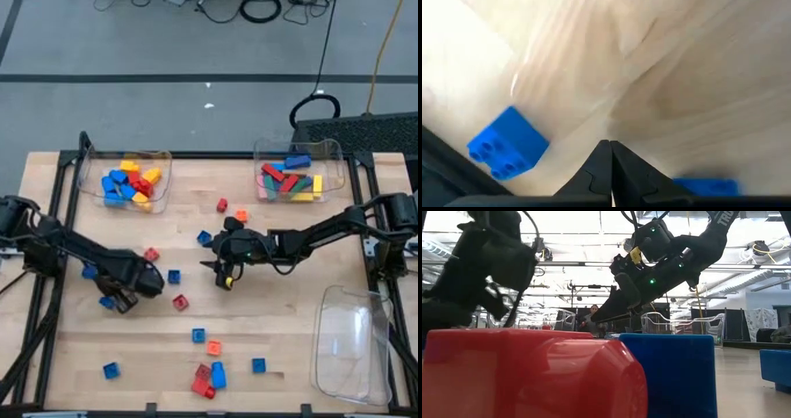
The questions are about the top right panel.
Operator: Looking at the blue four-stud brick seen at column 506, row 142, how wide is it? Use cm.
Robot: 3.2 cm
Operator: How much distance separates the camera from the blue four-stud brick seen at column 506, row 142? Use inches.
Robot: 4.5 in
